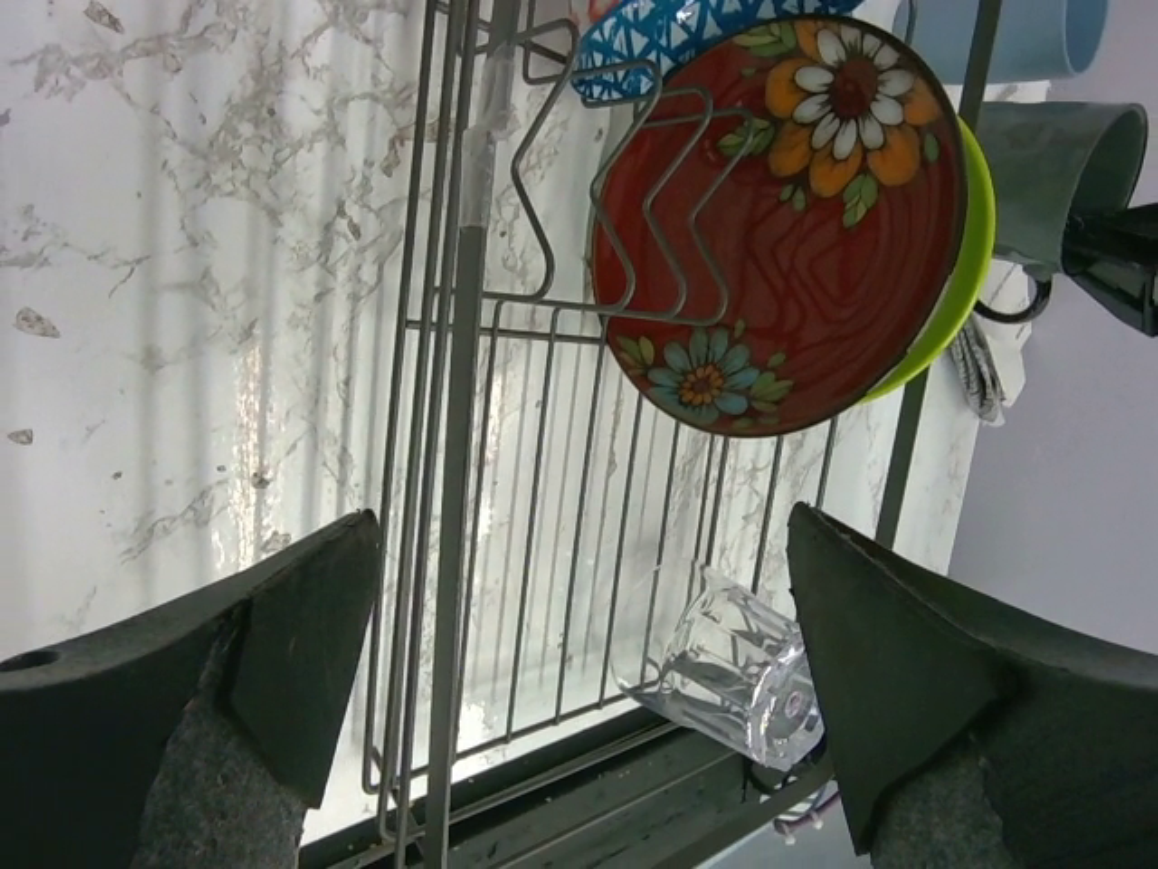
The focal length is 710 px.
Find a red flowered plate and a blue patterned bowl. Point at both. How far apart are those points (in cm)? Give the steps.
Red flowered plate: pixel (835, 225), depth ≈ 26.2 cm
Blue patterned bowl: pixel (661, 31), depth ≈ 29.4 cm
Difference in the image plane ≈ 10.9 cm
Depth difference = 29.4 - 26.2 = 3.2 cm
Total distance = sqrt(difference in the image plane^2 + depth difference^2) = sqrt(10.9^2 + 3.2^2) = 11.4 cm
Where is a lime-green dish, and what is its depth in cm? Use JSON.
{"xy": [959, 306], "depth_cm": 28.2}
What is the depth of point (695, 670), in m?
0.337
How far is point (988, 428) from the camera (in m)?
0.765
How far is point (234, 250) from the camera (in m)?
0.235
